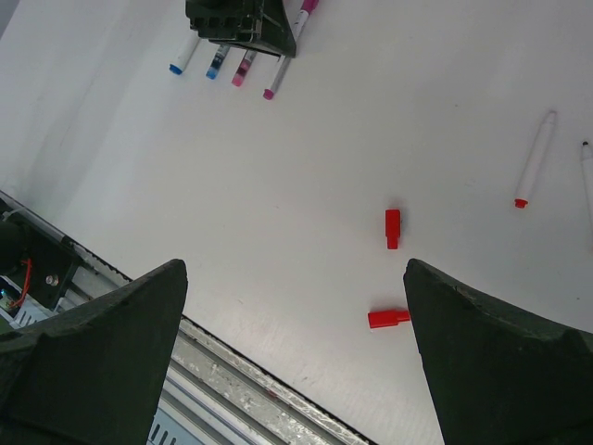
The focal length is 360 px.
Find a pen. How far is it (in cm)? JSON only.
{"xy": [525, 185], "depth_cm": 29.0}
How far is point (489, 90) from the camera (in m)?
0.313
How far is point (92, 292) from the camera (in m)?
0.414
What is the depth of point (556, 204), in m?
0.283
